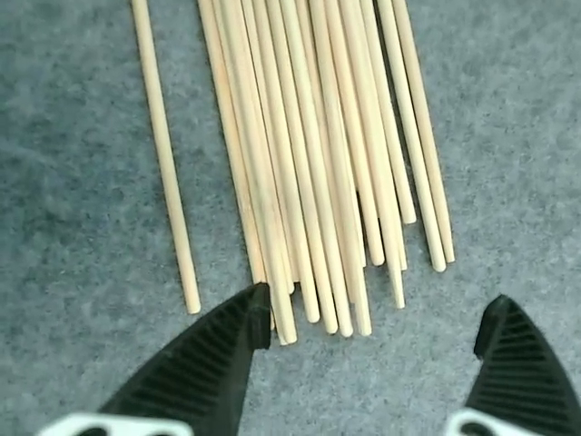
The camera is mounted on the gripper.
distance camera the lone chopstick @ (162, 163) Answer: about 18.1 cm
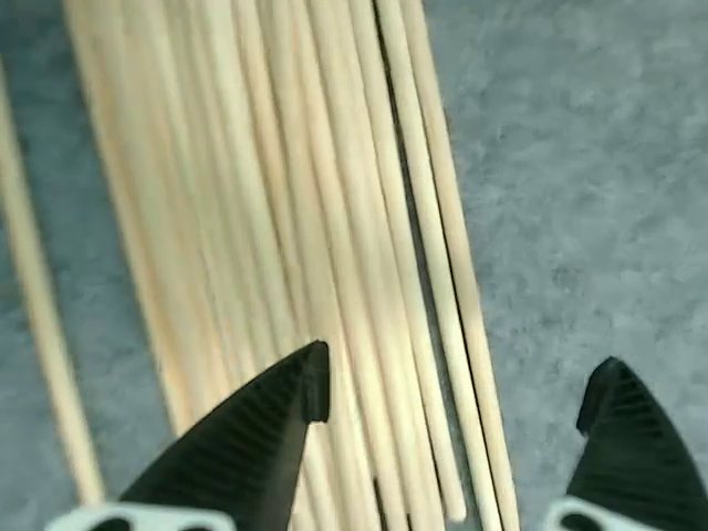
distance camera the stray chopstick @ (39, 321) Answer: about 14.9 cm
